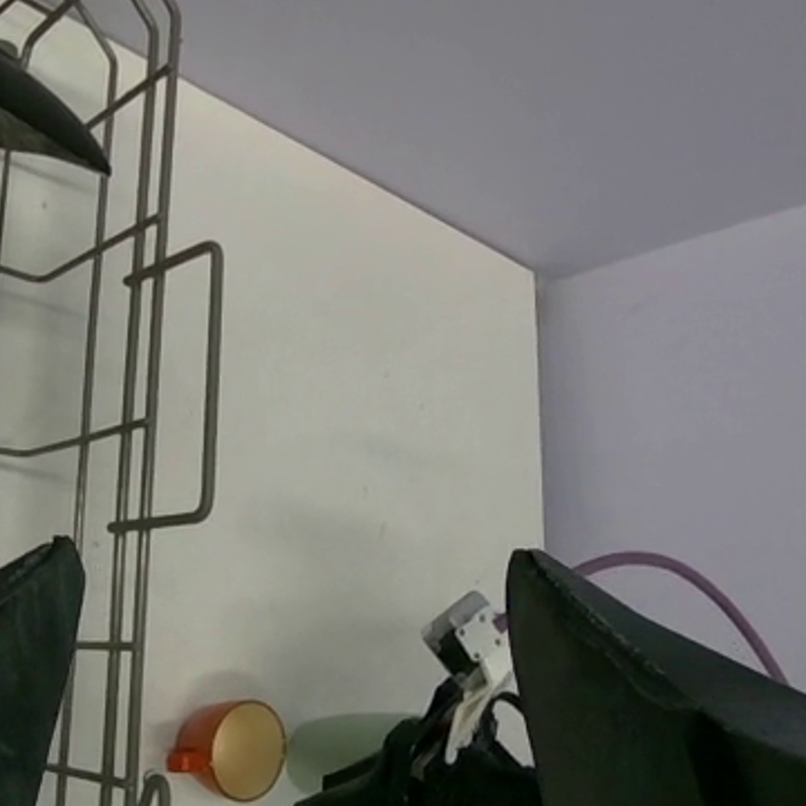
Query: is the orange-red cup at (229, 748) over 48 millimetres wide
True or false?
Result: True.
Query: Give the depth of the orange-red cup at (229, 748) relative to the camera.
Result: 22.3 inches.
